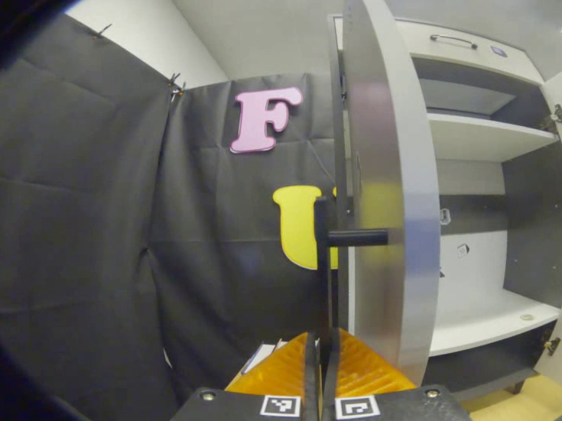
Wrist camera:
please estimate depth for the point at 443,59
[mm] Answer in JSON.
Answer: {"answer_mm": 334}
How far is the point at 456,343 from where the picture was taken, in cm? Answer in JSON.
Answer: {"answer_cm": 31.4}
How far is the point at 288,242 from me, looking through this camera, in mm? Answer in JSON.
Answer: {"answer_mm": 859}
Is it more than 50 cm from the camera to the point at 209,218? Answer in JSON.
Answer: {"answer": true}
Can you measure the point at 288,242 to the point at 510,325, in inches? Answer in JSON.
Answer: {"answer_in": 29.2}
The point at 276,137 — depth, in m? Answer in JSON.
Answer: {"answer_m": 0.942}
